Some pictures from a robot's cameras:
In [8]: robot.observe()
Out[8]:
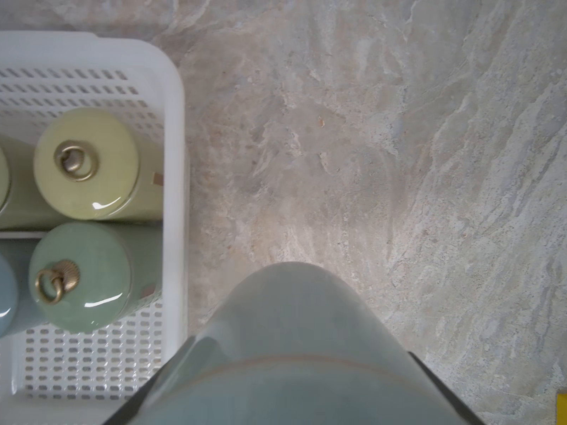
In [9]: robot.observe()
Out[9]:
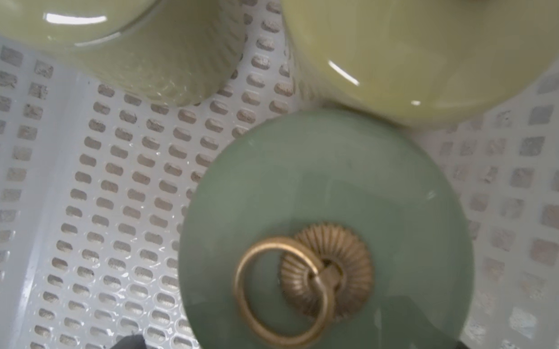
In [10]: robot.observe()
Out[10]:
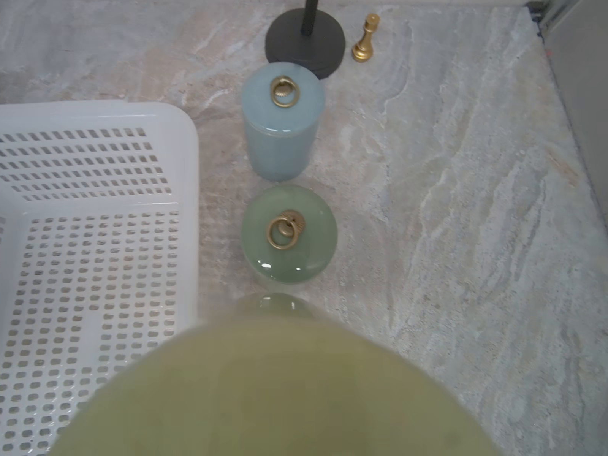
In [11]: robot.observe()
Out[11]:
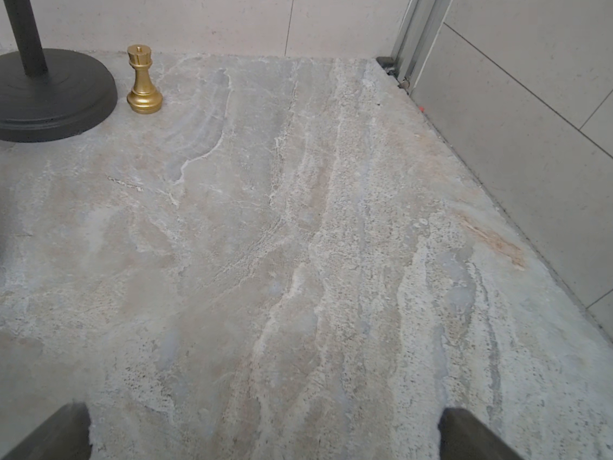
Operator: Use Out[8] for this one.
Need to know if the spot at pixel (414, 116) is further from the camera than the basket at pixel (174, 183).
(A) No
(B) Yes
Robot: (B) Yes
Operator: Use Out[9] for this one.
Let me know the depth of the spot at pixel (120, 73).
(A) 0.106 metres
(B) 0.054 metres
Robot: (A) 0.106 metres
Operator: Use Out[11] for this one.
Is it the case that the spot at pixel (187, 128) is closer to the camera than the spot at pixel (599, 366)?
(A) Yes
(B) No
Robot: (B) No
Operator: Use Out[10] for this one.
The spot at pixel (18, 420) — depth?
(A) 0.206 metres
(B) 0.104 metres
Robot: (A) 0.206 metres
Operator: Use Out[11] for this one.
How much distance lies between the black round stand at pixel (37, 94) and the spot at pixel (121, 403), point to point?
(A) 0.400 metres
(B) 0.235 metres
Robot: (B) 0.235 metres
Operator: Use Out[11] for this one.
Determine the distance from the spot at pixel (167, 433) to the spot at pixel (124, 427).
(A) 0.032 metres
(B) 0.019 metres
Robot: (B) 0.019 metres
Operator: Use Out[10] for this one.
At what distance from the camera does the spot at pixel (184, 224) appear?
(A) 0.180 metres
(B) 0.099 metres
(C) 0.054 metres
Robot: (A) 0.180 metres
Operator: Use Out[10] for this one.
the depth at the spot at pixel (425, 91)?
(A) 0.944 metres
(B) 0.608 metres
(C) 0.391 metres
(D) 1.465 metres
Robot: (C) 0.391 metres
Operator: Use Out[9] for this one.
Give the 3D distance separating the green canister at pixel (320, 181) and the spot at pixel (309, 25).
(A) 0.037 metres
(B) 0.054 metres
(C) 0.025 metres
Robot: (A) 0.037 metres
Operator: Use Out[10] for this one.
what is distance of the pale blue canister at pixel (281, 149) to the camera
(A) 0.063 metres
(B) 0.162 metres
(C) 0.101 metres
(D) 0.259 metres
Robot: (D) 0.259 metres
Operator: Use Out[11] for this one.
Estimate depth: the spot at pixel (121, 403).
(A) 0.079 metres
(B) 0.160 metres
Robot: (B) 0.160 metres
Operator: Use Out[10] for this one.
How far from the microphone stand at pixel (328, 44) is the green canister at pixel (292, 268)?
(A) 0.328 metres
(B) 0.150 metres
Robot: (A) 0.328 metres
